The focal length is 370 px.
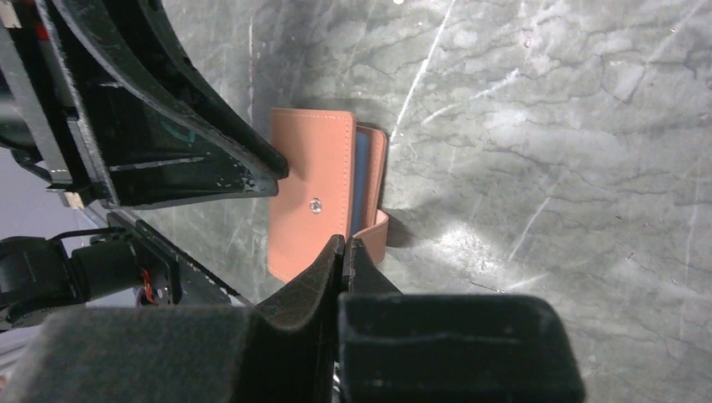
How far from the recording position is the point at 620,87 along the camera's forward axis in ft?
0.392

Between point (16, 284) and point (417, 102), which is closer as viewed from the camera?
point (417, 102)

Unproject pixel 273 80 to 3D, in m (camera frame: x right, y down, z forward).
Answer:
(-0.057, -0.077, 0.233)

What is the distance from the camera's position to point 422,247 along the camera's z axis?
18.3 centimetres

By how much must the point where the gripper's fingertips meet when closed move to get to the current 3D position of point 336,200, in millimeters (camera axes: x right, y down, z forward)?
(-8, -18, 41)

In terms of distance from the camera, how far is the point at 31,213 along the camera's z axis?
590 mm

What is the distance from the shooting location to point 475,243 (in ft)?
0.536

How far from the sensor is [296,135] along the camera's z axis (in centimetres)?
20.4

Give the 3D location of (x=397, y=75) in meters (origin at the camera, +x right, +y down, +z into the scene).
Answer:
(0.017, -0.059, 0.173)

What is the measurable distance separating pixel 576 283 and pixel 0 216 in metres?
0.772

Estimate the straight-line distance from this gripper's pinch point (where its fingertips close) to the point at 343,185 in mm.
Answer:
44

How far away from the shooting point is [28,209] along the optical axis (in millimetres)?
586

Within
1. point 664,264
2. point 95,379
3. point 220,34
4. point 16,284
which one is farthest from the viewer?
point 16,284

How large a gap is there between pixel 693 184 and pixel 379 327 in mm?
130

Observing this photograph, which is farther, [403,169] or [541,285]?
[403,169]

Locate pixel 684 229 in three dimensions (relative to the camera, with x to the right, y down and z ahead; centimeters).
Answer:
(10.3, 1.0, 11.6)

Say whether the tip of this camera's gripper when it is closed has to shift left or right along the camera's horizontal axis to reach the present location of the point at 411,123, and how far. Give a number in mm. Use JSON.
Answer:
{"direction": "right", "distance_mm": 29}

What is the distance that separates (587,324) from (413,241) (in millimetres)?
81

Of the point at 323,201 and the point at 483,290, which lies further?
the point at 323,201

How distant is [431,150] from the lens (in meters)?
0.169

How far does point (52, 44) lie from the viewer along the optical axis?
14.5 centimetres

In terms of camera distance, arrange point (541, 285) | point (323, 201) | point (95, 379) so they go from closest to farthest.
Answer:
point (95, 379)
point (541, 285)
point (323, 201)

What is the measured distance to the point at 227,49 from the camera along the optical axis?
0.260 metres

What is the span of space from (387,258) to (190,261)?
26.0 cm

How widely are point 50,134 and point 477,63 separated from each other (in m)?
0.189

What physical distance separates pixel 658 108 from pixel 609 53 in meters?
0.024

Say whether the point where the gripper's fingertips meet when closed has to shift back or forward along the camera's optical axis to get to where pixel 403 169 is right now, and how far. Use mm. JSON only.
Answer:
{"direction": "forward", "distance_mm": 32}
